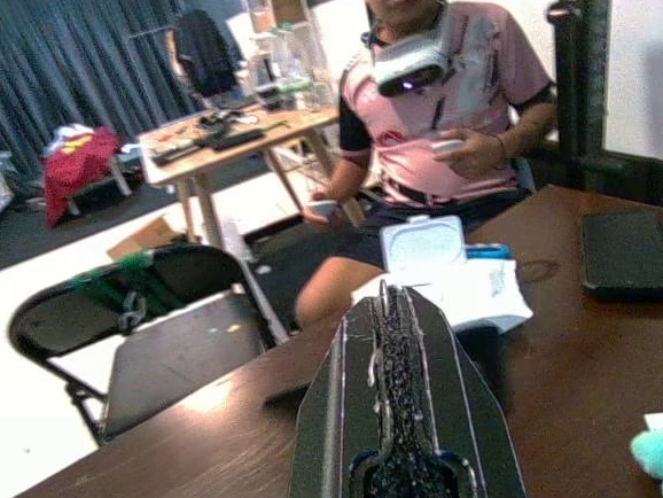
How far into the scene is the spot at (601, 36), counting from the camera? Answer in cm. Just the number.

86.0

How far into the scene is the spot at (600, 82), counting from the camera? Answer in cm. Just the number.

89.7

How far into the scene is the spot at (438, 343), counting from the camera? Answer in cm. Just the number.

8.2

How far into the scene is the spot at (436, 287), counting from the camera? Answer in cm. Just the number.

46.9

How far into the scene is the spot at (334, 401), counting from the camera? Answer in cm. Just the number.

7.6

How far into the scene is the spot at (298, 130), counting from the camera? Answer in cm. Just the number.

129.0

